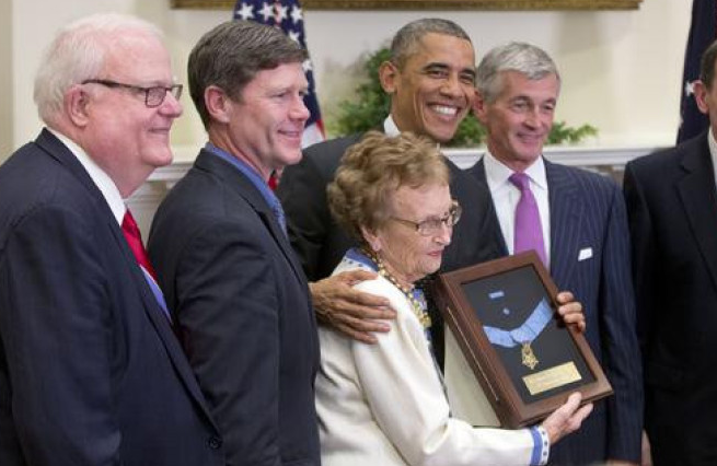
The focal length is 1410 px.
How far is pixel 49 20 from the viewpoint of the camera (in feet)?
18.2

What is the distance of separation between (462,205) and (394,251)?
660mm

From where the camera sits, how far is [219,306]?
9.27 feet

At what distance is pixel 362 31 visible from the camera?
19.7 ft

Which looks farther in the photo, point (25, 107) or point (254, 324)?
point (25, 107)

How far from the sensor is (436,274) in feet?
11.7

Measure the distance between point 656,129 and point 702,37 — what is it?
681 millimetres

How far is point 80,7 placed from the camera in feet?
18.5

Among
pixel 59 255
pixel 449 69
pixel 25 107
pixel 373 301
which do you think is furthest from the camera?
pixel 25 107

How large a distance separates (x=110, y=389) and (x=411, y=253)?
86 cm

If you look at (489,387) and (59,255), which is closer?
(59,255)

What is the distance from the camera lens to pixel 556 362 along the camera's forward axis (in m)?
3.41

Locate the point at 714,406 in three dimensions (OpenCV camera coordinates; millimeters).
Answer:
(1060, 517, 4151)

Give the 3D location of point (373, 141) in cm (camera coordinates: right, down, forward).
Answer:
(4, -21, 327)

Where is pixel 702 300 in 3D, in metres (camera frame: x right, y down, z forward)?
(1.02, 0.20, 4.15)

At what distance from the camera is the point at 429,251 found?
10.5 ft

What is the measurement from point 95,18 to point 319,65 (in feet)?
10.3

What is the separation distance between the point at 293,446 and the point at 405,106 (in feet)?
4.62

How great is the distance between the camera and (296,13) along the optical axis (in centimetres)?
545

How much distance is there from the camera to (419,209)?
10.4 feet

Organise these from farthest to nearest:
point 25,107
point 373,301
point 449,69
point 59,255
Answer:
point 25,107, point 449,69, point 373,301, point 59,255

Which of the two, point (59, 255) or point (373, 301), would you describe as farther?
point (373, 301)

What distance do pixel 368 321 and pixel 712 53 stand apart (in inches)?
73.5
